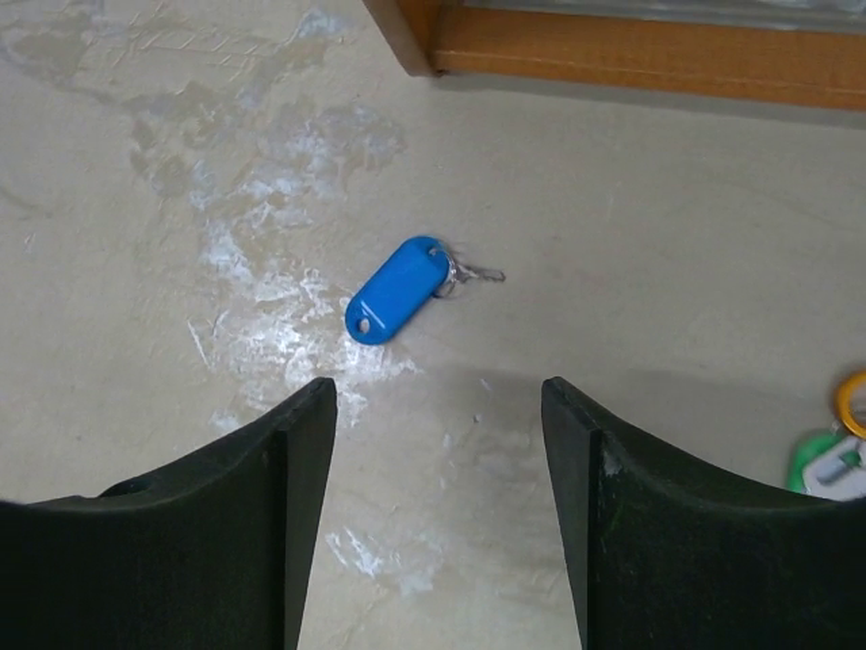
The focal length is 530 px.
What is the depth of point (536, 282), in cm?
19.3
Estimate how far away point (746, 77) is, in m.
0.16
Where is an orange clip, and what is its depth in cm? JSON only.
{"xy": [846, 389], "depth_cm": 16.8}
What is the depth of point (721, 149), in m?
0.18
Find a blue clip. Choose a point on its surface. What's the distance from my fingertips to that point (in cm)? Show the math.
Where the fingertips would meet: at (438, 388), depth: about 15.0 cm
Blue clip: at (403, 283), depth: about 19.8 cm
Ahead = object depth - fingertip depth = 19.8 - 15.0 = 4.8 cm
Right of the fingertips: about -1.3 cm
Down from the fingertips: about -3.4 cm
Total distance = sqrt(ahead^2 + right^2 + down^2) = sqrt(4.8^2 + (-1.3)^2 + (-3.4)^2) = 6.0 cm
